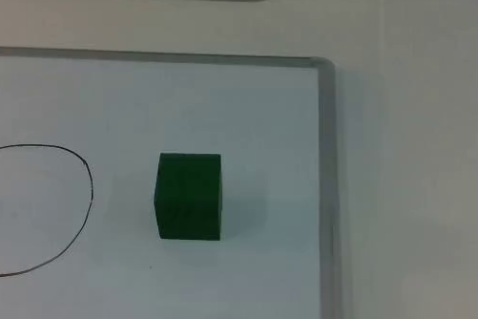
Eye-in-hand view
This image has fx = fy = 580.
The green cube: how wide? 49 millimetres
Can you tell how far the green cube is from the camera? 436 millimetres
Range to the circle? 498 millimetres
